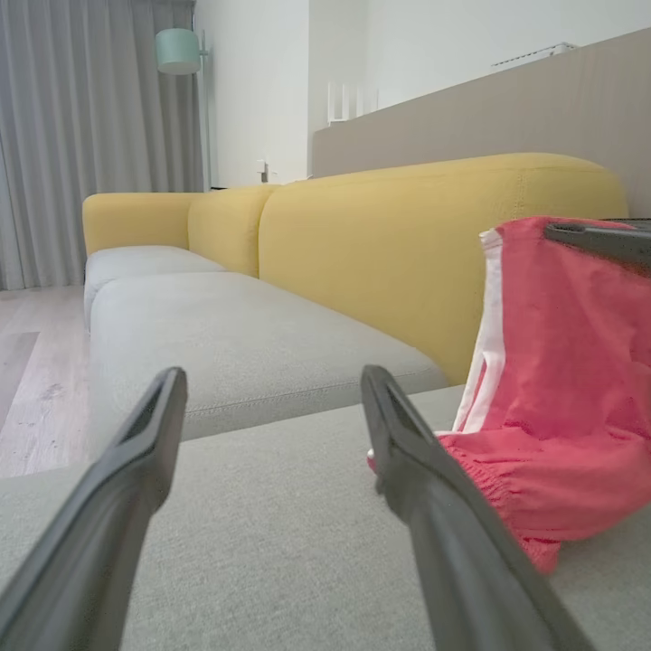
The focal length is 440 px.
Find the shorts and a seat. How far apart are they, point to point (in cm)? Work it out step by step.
Shorts: pixel (570, 380), depth ~ 30.4 cm
Seat: pixel (253, 561), depth ~ 26.2 cm
Gap across the image ~ 24.3 cm
Depth gap = 30.4 - 26.2 = 4.2 cm
Straight-line distance = sqrt(gap across the image**2 + depth gap**2) = sqrt(24.3**2 + 4.2**2) = 24.7 cm
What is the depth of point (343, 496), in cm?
32.1
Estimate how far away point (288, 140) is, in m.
2.00
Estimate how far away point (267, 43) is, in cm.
209.7
